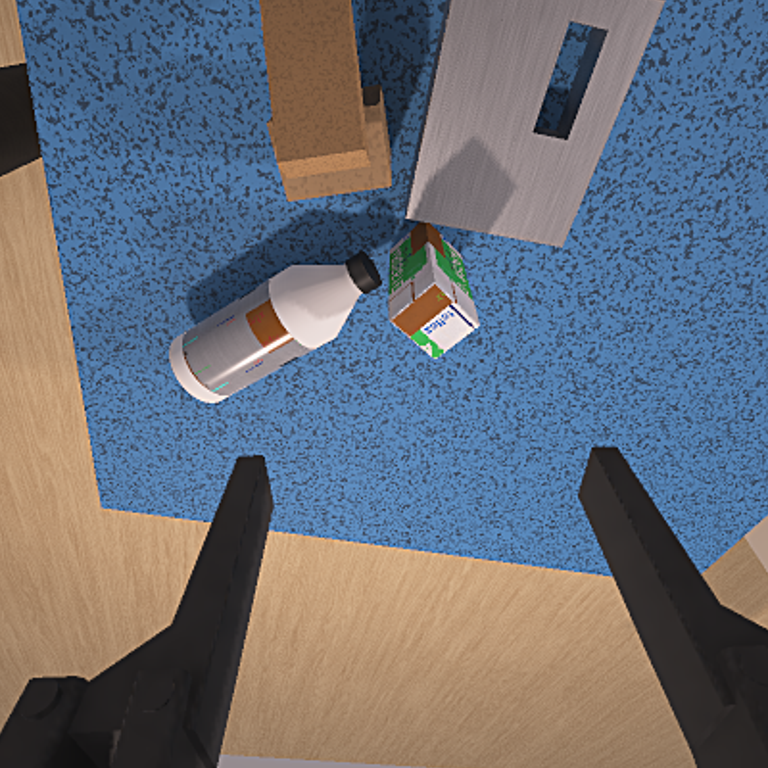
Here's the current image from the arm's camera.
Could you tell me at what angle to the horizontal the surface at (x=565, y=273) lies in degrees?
0°.
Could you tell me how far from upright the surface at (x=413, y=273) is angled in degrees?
0°.
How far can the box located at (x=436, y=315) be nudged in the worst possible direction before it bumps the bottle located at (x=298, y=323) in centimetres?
1.2 centimetres.
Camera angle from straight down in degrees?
39°.
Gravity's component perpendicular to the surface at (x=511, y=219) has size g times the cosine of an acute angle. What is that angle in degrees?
0°.
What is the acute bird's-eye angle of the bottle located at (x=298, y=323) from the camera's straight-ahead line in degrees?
57°.
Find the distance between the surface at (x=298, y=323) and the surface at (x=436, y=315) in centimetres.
11.1 centimetres.
